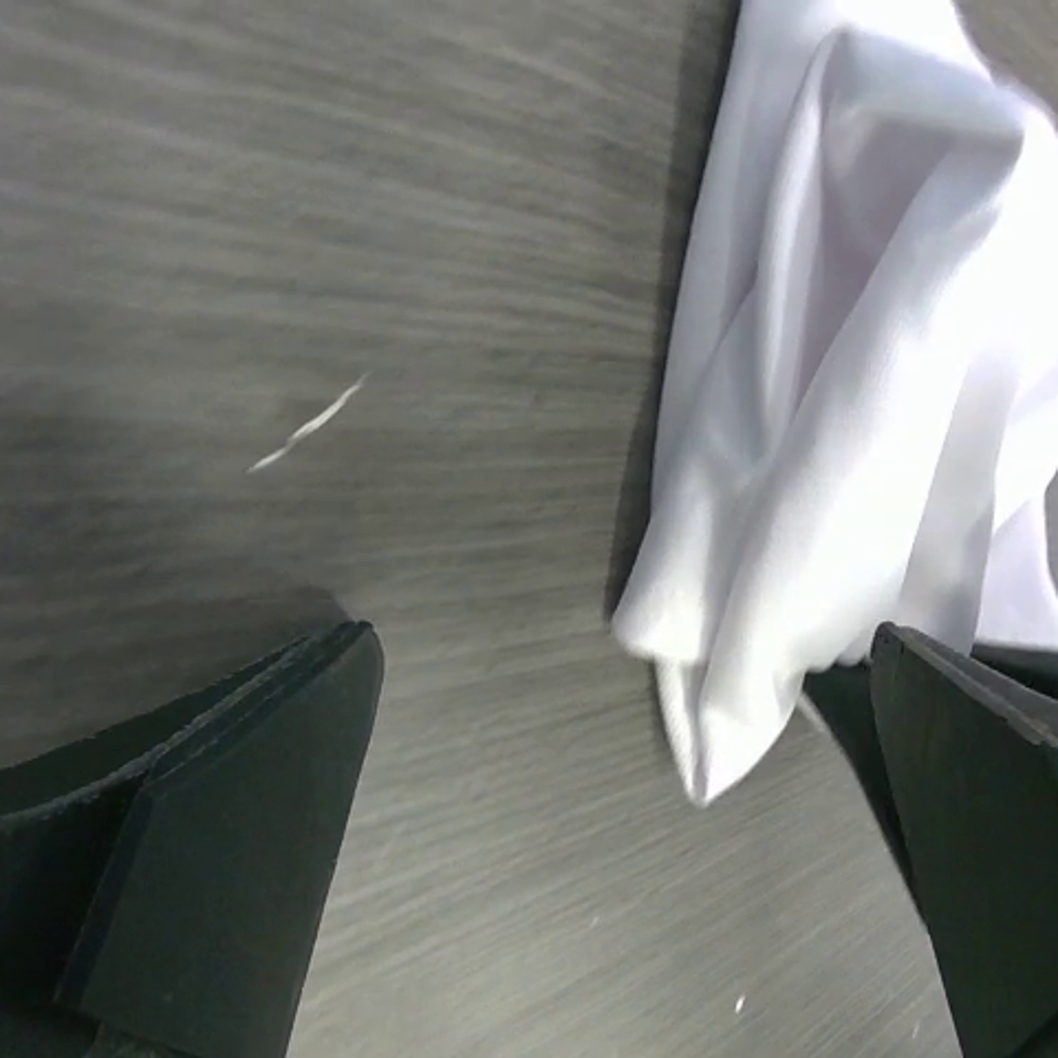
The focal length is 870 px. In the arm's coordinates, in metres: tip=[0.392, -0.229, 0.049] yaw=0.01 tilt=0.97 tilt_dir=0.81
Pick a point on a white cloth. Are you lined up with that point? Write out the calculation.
White cloth: at (913, 307)
Where the gripper would land if it went straight down: (494, 594)
Offset right in the picture: about 0.060 m
Offset up in the picture: about 0.056 m
Picture right, in the arm's axes = (cos(yaw), sin(yaw)) = (cos(0.01), sin(0.01)) = (1.000, 0.010)
Picture up, in the arm's axes = (-sin(yaw), cos(yaw)) = (-0.010, 1.000)
Move = offset right * picture right + offset up * picture up = 0.060 * (1.000, 0.010) + 0.056 * (-0.010, 1.000) = (0.059, 0.057) m
New position = tip + move = (0.392, -0.229) + (0.059, 0.057) = (0.451, -0.172) m
Length of the move = sqrt(0.059^2 + 0.057^2) = 0.082 m
Lined up (within 0.02 m)? 0.082 >= 0.02, so no
